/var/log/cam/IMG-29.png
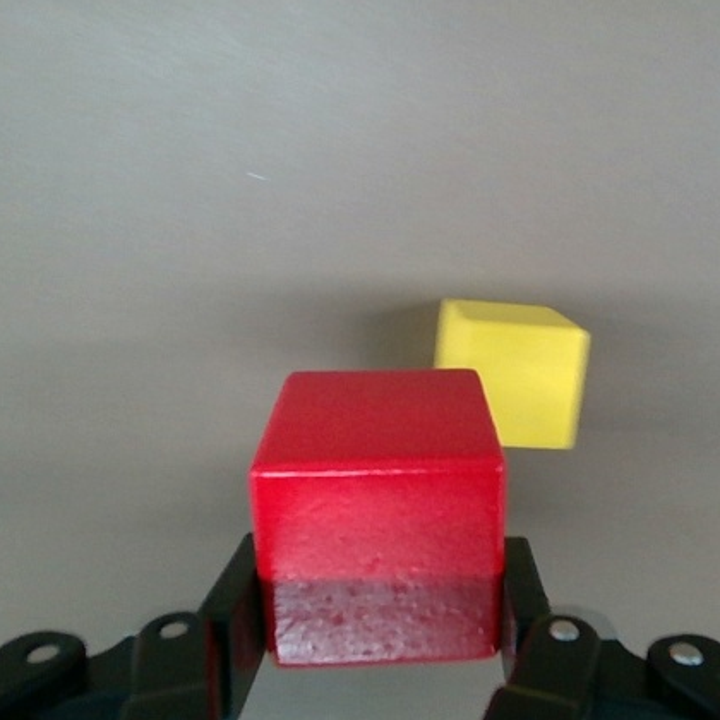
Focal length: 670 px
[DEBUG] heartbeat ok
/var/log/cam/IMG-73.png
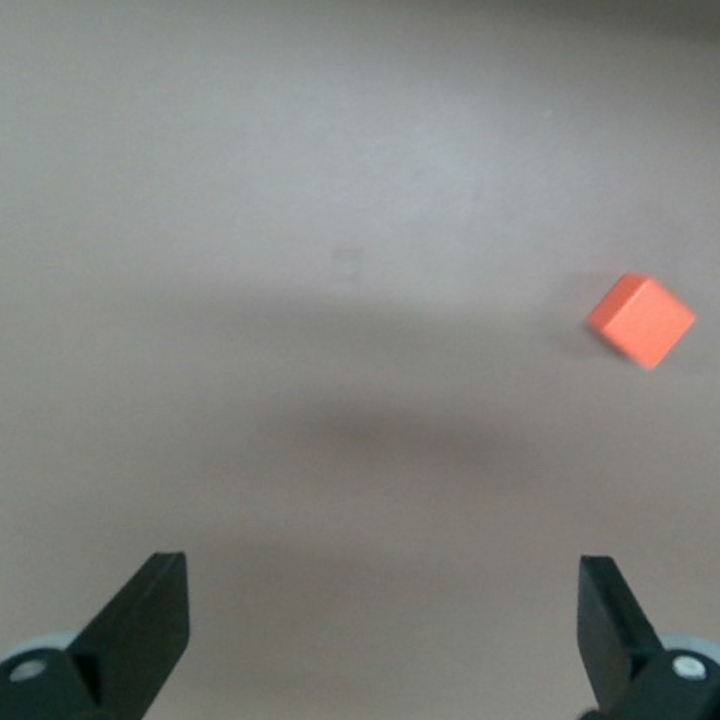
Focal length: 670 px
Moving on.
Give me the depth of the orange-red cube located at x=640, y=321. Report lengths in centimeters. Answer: 49.1 centimeters.
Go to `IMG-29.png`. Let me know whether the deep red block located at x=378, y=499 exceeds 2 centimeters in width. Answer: Yes.
